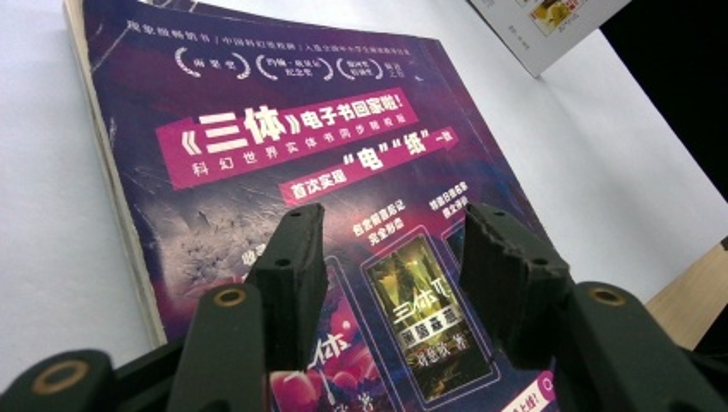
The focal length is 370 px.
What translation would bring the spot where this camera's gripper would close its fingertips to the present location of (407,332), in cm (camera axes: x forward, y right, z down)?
(3.0, 0.7, 4.1)

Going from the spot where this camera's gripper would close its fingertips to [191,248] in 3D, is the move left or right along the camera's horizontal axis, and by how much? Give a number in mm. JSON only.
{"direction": "left", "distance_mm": 64}

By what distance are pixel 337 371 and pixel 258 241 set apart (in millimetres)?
52

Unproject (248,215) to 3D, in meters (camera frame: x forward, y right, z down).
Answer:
(0.133, -0.041, 0.003)

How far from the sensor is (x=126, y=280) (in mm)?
124

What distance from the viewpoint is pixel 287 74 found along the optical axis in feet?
0.564

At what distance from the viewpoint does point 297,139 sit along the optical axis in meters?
0.159

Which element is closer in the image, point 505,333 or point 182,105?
point 505,333

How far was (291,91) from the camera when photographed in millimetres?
168

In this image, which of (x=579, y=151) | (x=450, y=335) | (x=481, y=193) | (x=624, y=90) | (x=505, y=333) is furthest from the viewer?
(x=624, y=90)

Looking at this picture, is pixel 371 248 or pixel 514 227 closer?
pixel 514 227

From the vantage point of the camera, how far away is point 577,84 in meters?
0.391

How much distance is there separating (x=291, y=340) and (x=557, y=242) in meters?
0.223

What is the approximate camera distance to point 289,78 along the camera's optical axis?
0.562ft

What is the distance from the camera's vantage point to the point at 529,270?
70mm

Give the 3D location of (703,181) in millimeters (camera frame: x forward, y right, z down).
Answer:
(449, 412, -31)

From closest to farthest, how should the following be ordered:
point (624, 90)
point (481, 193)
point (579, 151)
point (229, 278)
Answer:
point (229, 278) → point (481, 193) → point (579, 151) → point (624, 90)

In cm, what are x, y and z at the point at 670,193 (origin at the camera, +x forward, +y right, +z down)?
(38.3, 31.8, -1.4)

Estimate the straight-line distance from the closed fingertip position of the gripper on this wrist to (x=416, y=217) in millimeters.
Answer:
60

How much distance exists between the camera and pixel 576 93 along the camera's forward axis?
1.245 ft

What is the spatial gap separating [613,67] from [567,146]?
26.1 centimetres

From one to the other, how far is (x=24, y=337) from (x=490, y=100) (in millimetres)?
293

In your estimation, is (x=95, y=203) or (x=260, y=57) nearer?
(x=95, y=203)

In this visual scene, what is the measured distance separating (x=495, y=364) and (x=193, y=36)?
0.186m

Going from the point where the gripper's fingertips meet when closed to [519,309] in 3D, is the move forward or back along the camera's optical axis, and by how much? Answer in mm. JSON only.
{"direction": "back", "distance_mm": 41}

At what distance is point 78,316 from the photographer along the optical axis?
0.114m

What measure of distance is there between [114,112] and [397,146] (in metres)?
0.119
